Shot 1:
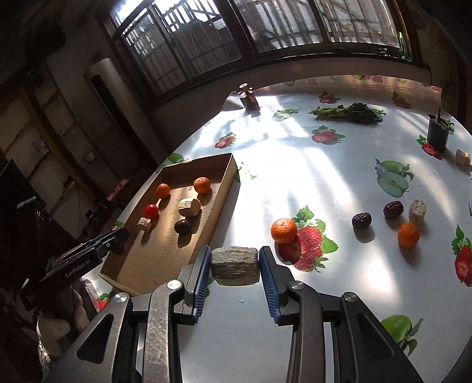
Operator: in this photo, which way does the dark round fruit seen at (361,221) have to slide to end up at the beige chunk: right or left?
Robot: left
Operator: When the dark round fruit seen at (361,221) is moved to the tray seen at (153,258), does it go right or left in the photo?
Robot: left
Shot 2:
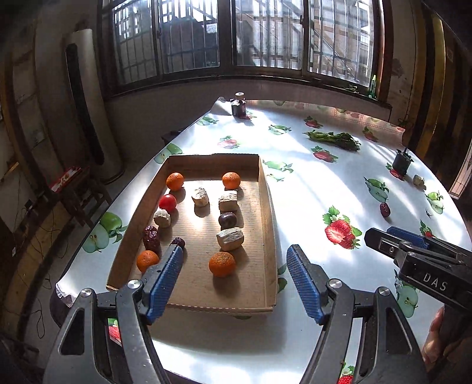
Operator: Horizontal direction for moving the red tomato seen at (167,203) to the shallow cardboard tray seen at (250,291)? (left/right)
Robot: right
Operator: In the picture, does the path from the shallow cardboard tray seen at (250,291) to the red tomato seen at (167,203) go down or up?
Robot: up
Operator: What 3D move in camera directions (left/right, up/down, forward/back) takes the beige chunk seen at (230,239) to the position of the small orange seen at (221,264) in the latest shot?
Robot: 1 centimetre to the left; 3 centimetres down; 3 centimetres back
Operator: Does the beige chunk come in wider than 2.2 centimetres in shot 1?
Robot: yes
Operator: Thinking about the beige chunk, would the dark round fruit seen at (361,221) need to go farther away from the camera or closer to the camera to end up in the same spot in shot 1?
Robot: farther
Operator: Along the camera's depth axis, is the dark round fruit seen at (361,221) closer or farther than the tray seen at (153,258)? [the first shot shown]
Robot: closer
